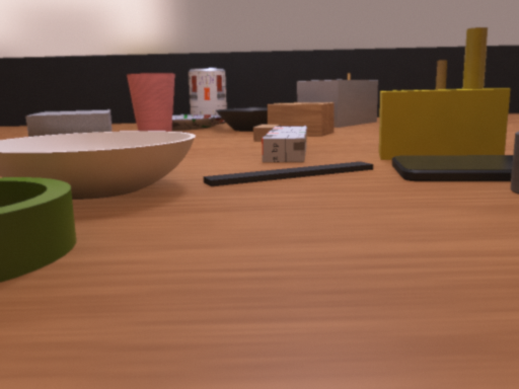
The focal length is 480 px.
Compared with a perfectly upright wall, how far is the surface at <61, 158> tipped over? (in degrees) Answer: 24
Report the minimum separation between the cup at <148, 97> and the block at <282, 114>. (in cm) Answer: 16.6
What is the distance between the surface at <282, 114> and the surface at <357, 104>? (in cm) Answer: 23.2
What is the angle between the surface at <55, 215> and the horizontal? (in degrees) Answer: 90
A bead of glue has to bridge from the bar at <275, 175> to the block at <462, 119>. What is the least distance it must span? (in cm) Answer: 4.5
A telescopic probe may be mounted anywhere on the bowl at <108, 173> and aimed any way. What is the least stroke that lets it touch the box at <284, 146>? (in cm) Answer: 8.8
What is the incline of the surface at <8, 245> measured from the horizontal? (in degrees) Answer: 90
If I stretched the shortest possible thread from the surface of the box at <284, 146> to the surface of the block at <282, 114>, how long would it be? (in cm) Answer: 10.8
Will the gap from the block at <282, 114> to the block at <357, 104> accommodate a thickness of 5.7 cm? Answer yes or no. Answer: yes
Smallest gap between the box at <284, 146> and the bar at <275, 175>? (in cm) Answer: 4.7
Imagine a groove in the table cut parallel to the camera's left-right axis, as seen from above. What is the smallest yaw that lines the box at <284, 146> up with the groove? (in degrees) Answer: 84
